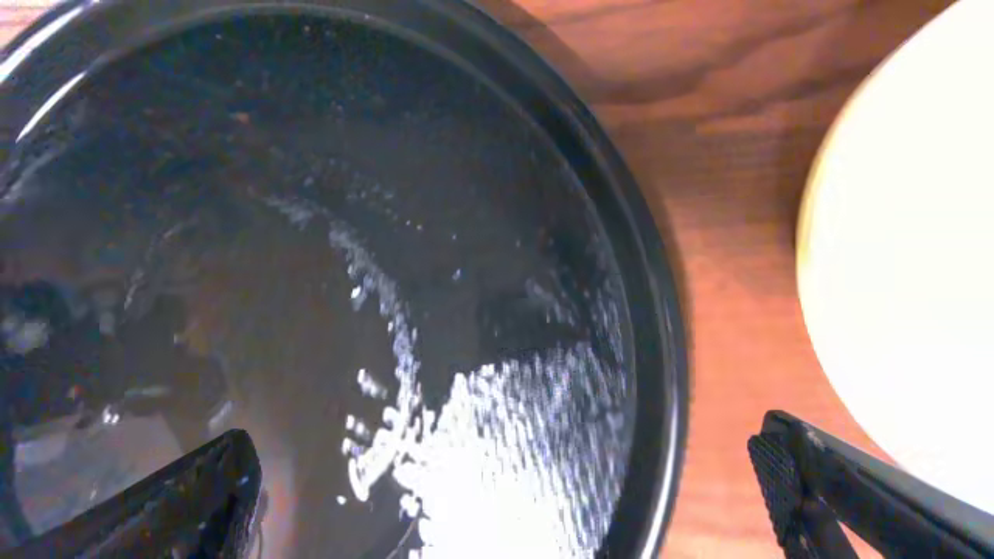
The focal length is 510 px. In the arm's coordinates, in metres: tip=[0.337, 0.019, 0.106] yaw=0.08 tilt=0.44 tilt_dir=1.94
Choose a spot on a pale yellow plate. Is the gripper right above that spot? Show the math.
Pale yellow plate: pixel (918, 266)
Where the gripper would land: (530, 359)
Offset right in the picture: about 0.145 m
Offset up in the picture: about 0.039 m
Picture right, in the arm's axes = (cos(yaw), sin(yaw)) = (cos(0.08), sin(0.08)) = (0.997, 0.080)
Picture up, in the arm's axes = (-sin(yaw), cos(yaw)) = (-0.080, 0.997)
Move = offset right * picture right + offset up * picture up = 0.145 * (0.997, 0.080) + 0.039 * (-0.080, 0.997) = (0.141, 0.050) m
Target = tip + move = (0.337, 0.019) + (0.141, 0.050) = (0.478, 0.069) m
Length of the move = sqrt(0.141^2 + 0.050^2) = 0.150 m
Lined up (within 0.02 m)? 0.150 >= 0.02, so no
